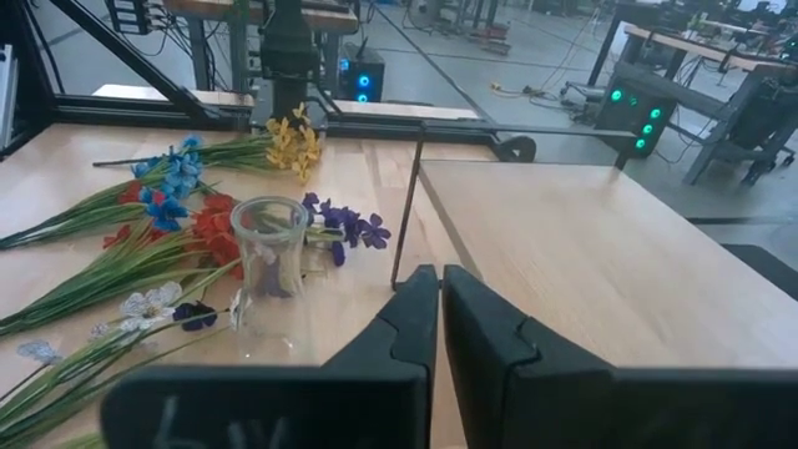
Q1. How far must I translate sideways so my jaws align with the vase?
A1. left by 101 millimetres

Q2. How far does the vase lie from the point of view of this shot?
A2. 281 millimetres

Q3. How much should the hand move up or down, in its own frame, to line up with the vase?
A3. down by 102 millimetres

